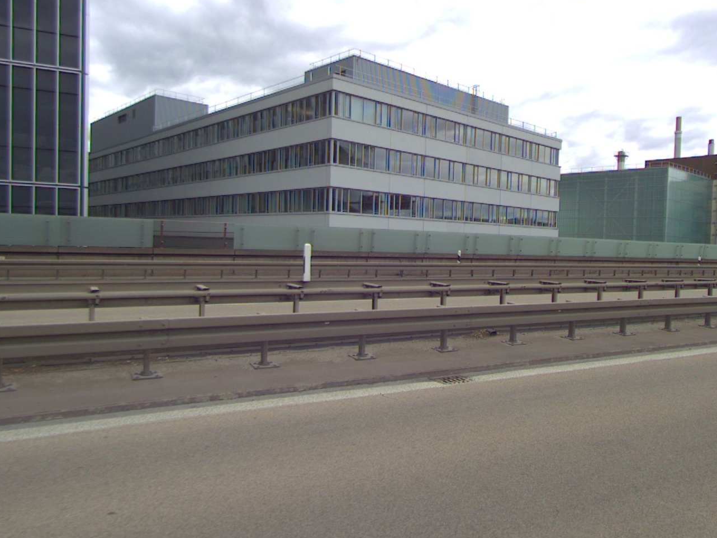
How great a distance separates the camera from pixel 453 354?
7.44 meters

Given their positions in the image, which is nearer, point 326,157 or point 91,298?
point 91,298

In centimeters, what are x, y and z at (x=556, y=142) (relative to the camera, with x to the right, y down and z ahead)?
(2428, -1490, 6580)

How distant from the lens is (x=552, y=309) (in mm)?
8558

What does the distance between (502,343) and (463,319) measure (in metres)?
0.92

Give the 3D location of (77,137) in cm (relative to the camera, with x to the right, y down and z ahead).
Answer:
(-2145, -969, 4301)

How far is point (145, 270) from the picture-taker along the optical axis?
2064cm

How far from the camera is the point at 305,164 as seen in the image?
4563cm

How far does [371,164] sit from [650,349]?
39.4m

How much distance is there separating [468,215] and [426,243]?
3026 cm

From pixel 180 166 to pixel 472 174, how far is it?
33766 millimetres

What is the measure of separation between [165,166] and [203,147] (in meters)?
10.9

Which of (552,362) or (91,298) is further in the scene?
(552,362)

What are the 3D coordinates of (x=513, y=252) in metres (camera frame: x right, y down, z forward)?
(8.24, -0.86, 28.85)

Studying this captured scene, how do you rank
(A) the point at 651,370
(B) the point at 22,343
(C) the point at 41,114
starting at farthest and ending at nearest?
(C) the point at 41,114 > (A) the point at 651,370 > (B) the point at 22,343

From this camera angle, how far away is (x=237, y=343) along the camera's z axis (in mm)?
7245

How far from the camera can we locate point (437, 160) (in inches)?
2048

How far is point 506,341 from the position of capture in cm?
822

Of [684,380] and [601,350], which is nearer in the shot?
[684,380]

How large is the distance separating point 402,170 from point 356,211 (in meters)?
6.51

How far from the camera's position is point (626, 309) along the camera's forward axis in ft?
30.5

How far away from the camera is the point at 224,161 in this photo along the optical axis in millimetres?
57871

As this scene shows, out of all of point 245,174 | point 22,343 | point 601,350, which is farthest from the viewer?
point 245,174
